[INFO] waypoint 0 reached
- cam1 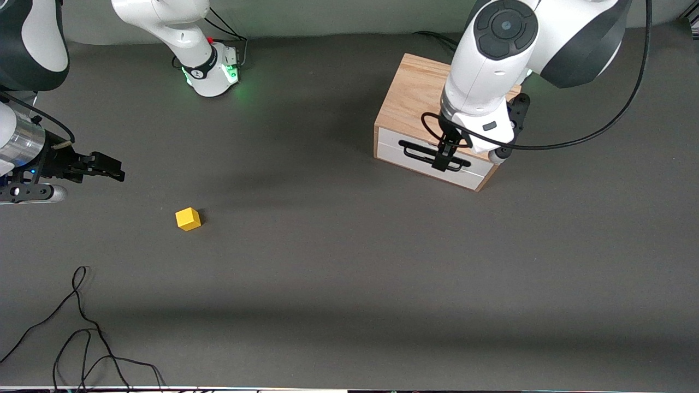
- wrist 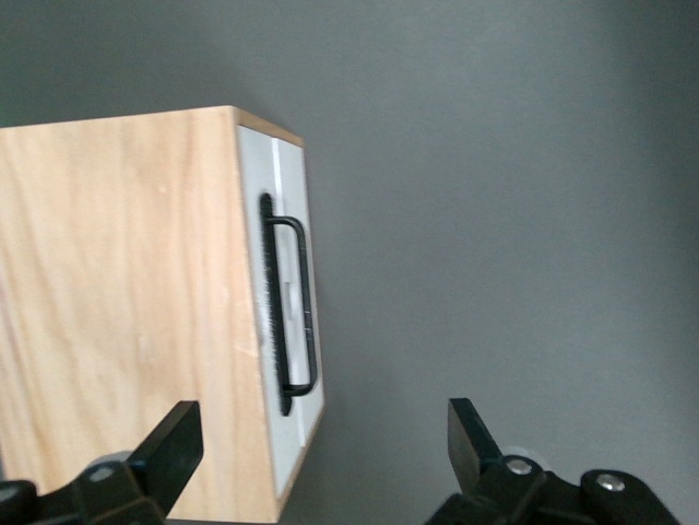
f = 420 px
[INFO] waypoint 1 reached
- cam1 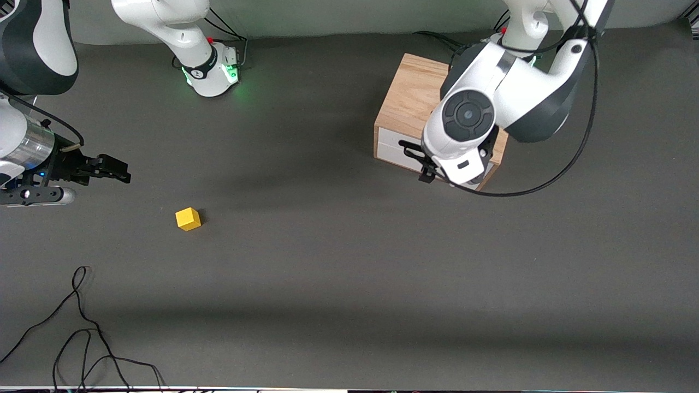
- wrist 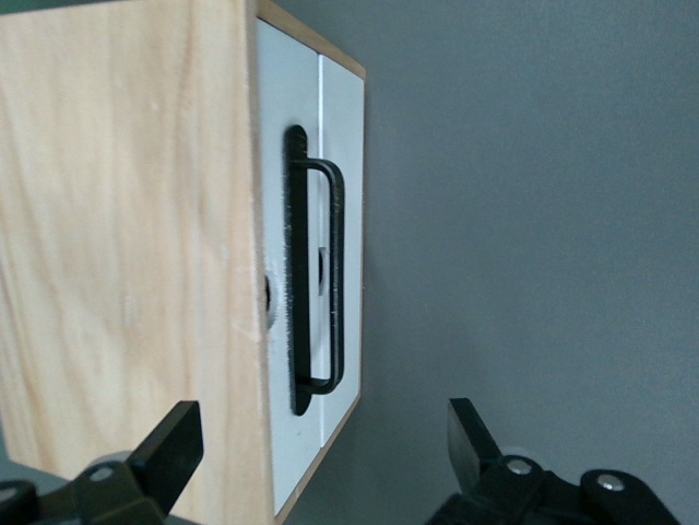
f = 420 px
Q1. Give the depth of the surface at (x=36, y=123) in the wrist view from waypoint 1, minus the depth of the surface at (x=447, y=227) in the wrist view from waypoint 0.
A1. -23.4 cm

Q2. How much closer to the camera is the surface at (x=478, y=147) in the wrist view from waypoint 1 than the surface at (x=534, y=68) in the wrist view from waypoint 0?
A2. 8.0 cm

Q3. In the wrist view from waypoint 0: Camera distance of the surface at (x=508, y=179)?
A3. about 48.9 cm

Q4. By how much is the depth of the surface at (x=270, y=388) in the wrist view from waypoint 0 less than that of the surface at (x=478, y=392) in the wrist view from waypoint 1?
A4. 7.4 cm

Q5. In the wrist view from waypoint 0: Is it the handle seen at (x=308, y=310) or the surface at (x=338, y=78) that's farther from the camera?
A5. the surface at (x=338, y=78)

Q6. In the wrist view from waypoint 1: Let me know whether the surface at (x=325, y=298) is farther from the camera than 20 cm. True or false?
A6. true

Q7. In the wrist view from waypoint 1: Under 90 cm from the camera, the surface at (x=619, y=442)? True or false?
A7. true

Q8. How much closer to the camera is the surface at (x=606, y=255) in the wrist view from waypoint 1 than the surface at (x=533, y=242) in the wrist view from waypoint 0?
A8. 12.7 cm

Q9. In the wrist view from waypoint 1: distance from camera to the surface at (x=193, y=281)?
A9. about 25.8 cm

